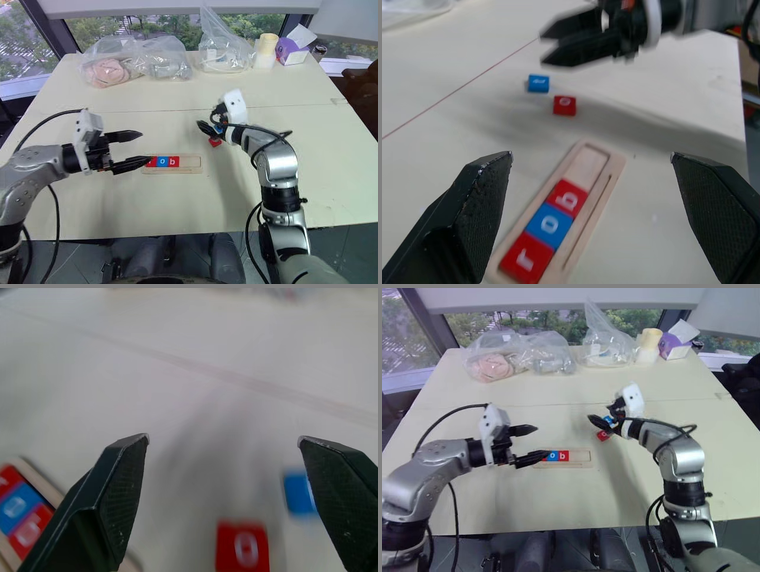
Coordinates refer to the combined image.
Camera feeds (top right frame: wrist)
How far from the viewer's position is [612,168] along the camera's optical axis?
0.25 metres

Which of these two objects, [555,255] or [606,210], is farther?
[606,210]

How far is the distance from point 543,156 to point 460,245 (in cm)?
19.7

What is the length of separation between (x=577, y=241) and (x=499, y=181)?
13.1 cm

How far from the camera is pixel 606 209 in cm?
22.3

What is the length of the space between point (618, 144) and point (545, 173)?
0.319 ft

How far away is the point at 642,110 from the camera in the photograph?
33.4 centimetres

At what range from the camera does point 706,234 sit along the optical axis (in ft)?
0.25

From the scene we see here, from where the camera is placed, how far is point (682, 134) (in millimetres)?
309

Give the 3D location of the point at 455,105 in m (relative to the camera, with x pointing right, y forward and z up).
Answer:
(-0.144, 0.291, 0.047)

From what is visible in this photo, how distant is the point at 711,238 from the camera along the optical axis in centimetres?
7.3

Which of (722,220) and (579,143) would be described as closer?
(722,220)

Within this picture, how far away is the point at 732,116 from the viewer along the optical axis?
0.36 meters

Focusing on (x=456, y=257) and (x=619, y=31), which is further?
(x=619, y=31)

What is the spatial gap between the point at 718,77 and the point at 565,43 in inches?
14.49

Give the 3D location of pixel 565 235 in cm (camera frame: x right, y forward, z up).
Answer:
(-0.4, 19.6, -7.8)

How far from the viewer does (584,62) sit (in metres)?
0.21

